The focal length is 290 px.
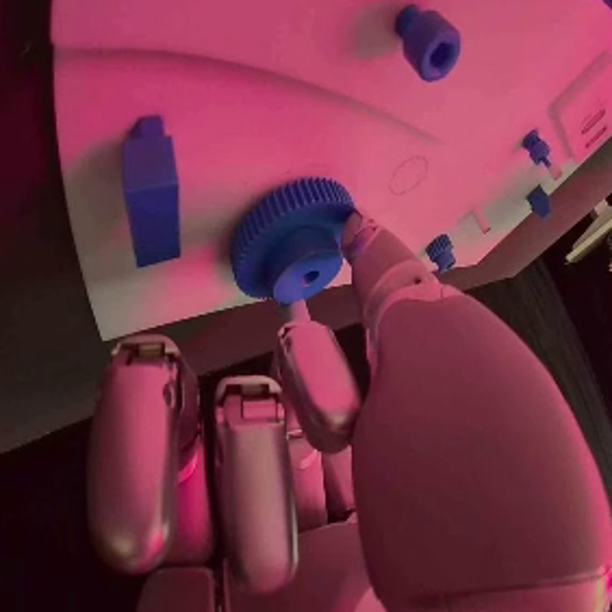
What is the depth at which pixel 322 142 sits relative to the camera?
10.4 centimetres

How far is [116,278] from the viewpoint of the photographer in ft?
0.36

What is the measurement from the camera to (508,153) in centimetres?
15.3

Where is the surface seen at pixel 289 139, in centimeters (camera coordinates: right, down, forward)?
(-0.7, -4.6, 9.8)

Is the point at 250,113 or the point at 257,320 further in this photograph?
the point at 257,320

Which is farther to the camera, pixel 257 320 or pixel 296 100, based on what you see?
pixel 257 320

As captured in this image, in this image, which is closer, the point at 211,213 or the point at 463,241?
the point at 211,213

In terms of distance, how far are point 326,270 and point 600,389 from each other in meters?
2.89

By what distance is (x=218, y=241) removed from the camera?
4.89 inches

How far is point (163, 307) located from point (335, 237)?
88 mm

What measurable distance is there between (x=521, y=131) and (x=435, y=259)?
10.6cm

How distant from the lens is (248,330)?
0.694 ft

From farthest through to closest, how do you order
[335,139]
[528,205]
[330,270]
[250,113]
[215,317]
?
1. [528,205]
2. [215,317]
3. [330,270]
4. [335,139]
5. [250,113]

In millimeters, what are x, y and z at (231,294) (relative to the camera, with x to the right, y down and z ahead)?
(-42, -6, 163)

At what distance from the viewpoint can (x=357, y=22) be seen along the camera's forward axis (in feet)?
0.20

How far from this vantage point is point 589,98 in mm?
111

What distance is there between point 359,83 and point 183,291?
107 millimetres

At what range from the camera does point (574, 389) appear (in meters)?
1.33

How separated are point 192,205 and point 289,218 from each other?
36 millimetres

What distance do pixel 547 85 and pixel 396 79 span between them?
0.372 feet

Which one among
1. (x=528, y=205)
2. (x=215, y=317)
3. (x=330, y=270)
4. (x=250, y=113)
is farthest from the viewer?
(x=528, y=205)

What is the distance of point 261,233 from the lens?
0.371 ft

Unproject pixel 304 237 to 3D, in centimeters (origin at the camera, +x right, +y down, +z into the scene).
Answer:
(-0.1, -2.2, 11.9)
